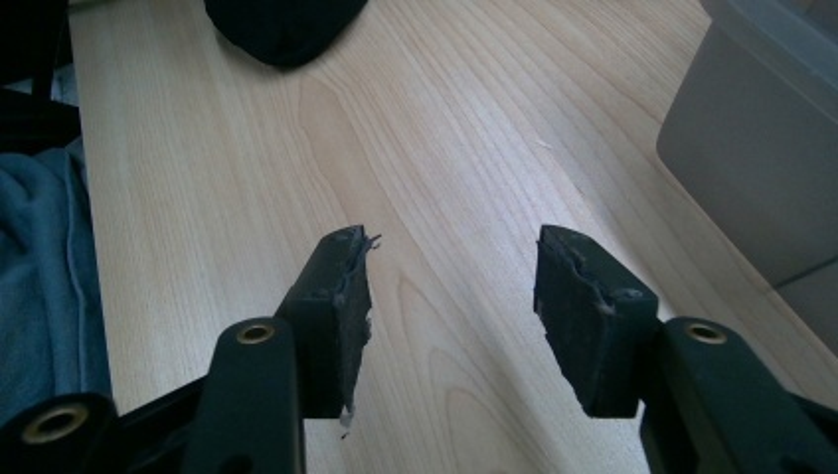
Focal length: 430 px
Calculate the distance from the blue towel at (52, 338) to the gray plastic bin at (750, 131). about 286 mm
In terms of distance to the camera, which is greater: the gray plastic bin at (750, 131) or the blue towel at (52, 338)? the blue towel
